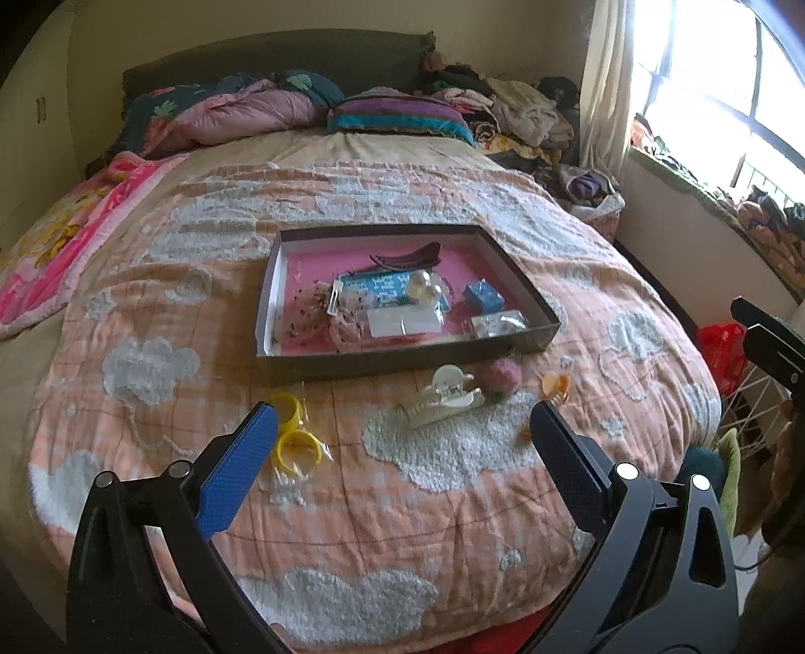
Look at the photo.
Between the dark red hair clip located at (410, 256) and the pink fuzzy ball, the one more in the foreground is the pink fuzzy ball.
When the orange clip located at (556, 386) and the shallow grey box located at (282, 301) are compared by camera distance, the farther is the shallow grey box.
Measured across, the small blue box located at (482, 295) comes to 45 mm.
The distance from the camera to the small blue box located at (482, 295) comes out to 343 mm.
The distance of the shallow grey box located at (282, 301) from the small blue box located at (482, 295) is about 229 mm.
